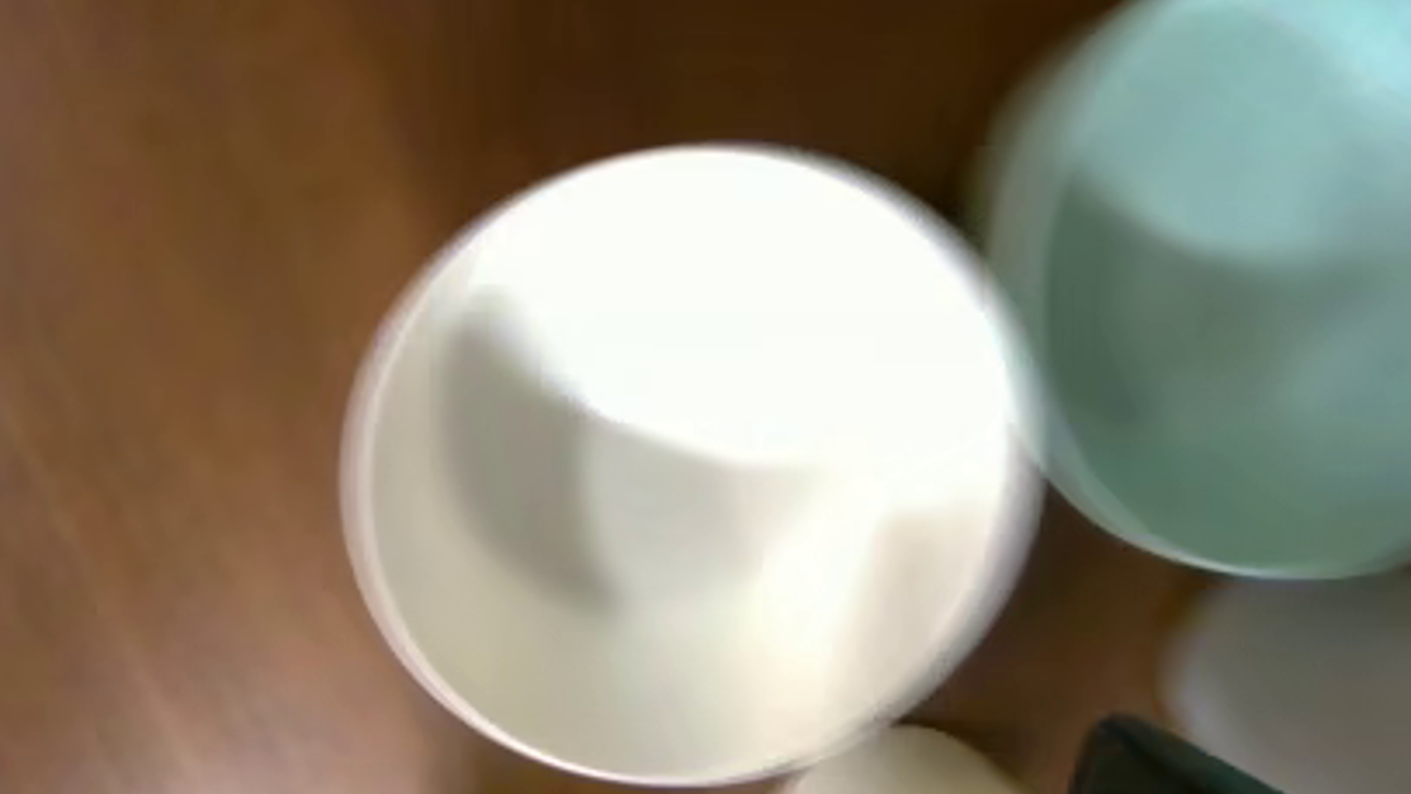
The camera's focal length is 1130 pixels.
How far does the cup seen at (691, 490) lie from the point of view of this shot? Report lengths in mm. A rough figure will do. 252 mm
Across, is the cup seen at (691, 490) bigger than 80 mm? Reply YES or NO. YES
